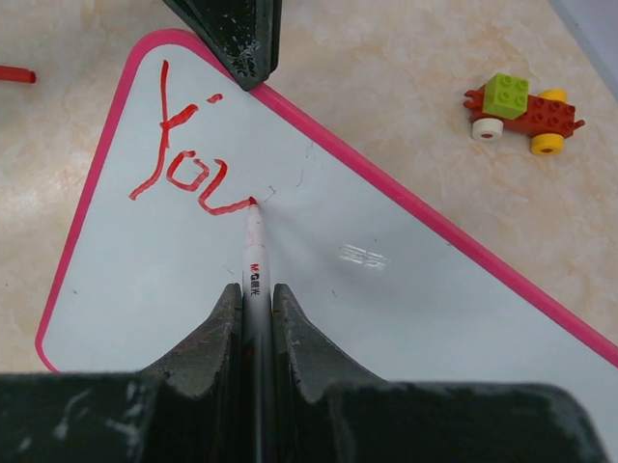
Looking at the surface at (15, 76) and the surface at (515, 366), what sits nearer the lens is the surface at (515, 366).
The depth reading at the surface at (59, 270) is 24.6 cm.
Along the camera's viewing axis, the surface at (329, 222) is 18.1 cm out.
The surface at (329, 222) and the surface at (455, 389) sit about 14.7 cm from each other.
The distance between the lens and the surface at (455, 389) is 3.5 cm.
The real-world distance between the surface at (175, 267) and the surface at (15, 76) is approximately 28.9 cm.
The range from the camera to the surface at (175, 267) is 21.8 cm.
